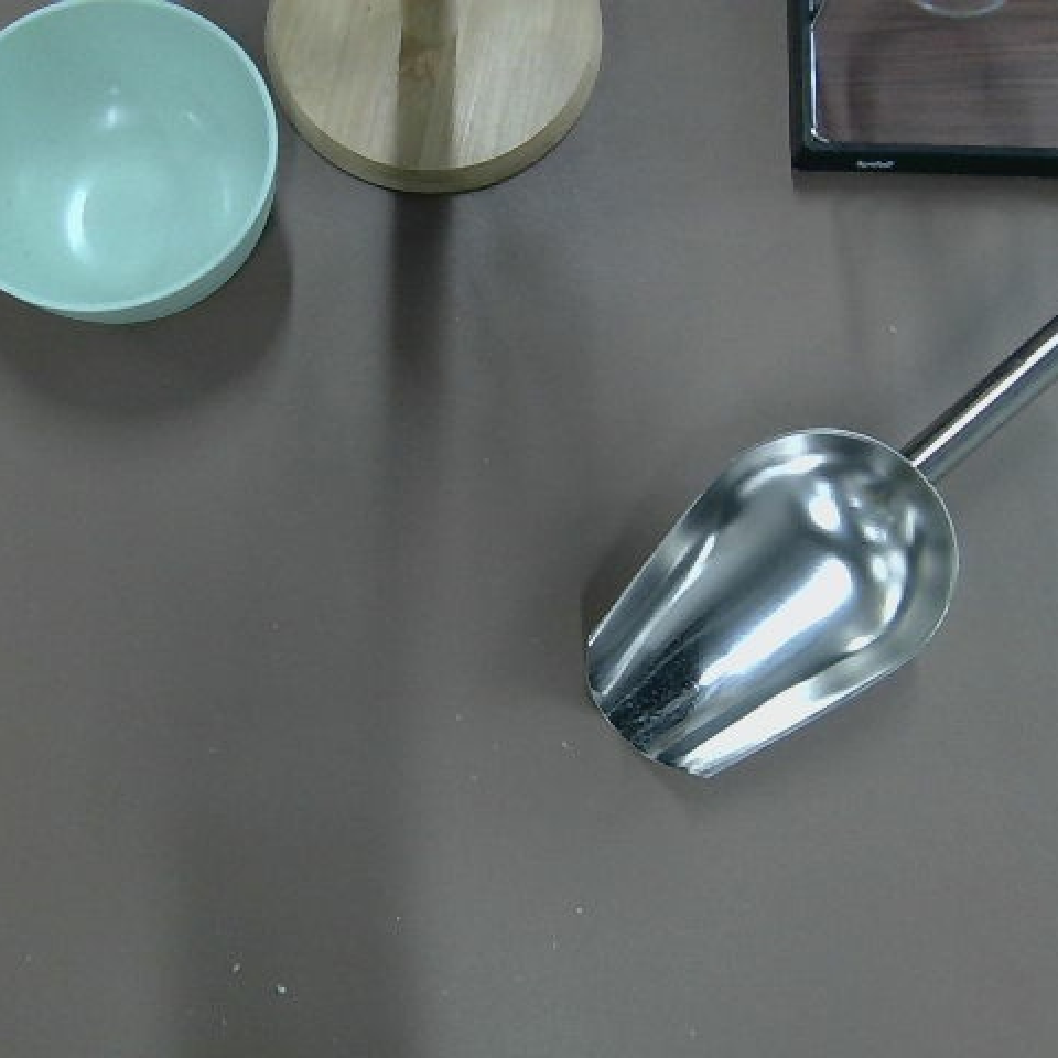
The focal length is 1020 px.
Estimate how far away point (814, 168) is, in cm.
45.3
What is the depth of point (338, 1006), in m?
0.391
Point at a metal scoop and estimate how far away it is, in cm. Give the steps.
Location: (799, 583)
Endpoints: (807, 430), (930, 636)
Apparent size = √((930 - 807)² + (636 - 430)²) = 240 px
True size ≈ 8.9 cm
Distance from the camera = focal length × true size / apparent size = 1020 × 8.9 / 240 = 37.8 cm
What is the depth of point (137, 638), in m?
0.417
